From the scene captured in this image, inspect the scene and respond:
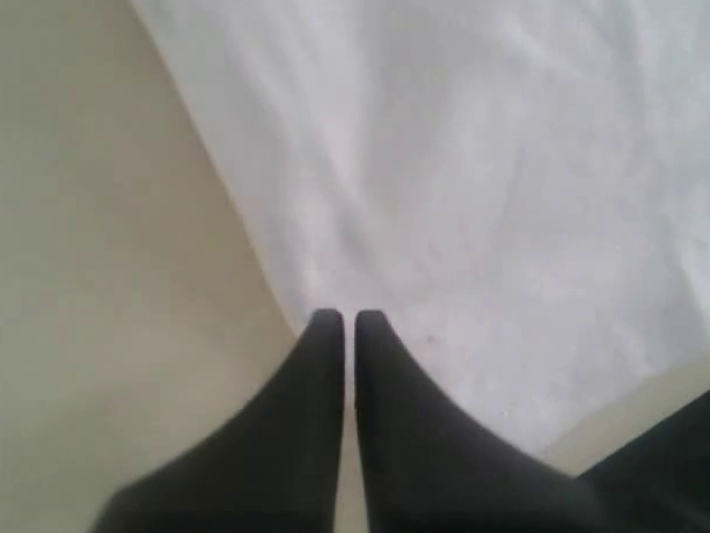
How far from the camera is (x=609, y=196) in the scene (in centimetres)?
14.9

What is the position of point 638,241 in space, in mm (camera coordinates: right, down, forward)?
(79, -7, 160)

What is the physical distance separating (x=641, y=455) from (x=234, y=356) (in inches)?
5.89

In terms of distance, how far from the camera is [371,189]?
0.127m

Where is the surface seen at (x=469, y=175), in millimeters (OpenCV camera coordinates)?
(27, -21, 133)

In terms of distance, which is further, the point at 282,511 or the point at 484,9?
the point at 484,9

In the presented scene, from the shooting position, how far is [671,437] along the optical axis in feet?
0.661

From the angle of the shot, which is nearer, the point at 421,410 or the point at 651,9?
the point at 421,410

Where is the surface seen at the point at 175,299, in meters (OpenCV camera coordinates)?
(-0.039, 0.007, 0.123)

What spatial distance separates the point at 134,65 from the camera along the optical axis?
0.326ft

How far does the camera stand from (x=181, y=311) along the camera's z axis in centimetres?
12.5

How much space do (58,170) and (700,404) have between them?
208 millimetres

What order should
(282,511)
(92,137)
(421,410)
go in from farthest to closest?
(92,137), (421,410), (282,511)

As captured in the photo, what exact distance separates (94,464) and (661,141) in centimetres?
15.9

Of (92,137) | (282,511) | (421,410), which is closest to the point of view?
(282,511)

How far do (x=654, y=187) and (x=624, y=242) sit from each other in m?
0.017

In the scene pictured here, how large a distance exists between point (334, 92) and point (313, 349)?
0.051m

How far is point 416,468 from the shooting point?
6.6 centimetres

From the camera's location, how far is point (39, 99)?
0.097 metres

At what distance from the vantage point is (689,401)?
199mm

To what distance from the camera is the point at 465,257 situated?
0.144 m

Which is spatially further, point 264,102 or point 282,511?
point 264,102
